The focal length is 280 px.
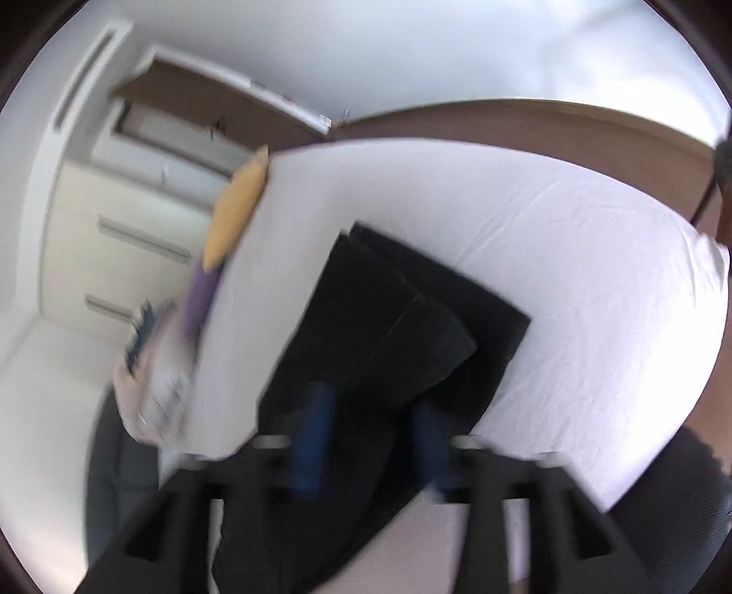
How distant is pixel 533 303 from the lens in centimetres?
13.1

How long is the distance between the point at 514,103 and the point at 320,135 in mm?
1987

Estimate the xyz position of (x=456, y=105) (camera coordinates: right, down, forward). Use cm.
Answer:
(45.3, -105.7, 105.7)

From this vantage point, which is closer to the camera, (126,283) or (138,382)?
(138,382)

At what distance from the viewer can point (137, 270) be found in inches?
79.97

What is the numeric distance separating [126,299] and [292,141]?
222.6 centimetres

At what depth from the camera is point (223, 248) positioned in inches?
34.13

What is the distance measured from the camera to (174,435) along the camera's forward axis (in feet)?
3.450

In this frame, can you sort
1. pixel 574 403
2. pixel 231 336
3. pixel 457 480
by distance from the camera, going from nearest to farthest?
pixel 457 480 < pixel 574 403 < pixel 231 336

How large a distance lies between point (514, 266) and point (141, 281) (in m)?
3.000

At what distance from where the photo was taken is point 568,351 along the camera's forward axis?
110 mm

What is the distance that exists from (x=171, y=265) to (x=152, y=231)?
39.8 cm

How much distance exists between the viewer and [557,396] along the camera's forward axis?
0.109 metres

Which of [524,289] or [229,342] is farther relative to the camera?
[229,342]

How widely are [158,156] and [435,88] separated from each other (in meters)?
2.584

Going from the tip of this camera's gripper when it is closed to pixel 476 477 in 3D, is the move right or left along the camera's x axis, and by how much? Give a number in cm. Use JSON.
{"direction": "right", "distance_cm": 2.8}

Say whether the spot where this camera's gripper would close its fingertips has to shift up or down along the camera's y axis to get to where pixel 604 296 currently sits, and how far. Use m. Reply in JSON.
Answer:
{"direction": "up", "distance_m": 0.047}

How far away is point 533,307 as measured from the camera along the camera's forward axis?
0.429 ft

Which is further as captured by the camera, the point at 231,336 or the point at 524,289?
the point at 231,336

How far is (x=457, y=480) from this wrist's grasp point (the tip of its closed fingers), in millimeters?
71

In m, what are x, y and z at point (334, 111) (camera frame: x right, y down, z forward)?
(-0.253, -1.700, 1.862)

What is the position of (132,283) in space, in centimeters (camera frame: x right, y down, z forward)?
(-227.1, -34.5, 203.9)

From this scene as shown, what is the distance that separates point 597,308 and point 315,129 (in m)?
2.806

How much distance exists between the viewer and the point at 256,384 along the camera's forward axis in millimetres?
442

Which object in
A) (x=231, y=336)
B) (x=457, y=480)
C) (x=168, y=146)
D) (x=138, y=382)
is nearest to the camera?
(x=457, y=480)

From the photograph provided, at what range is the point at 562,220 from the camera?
0.410ft

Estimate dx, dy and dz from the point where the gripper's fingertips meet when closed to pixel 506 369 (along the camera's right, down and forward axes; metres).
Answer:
(0.072, -0.010, 0.003)
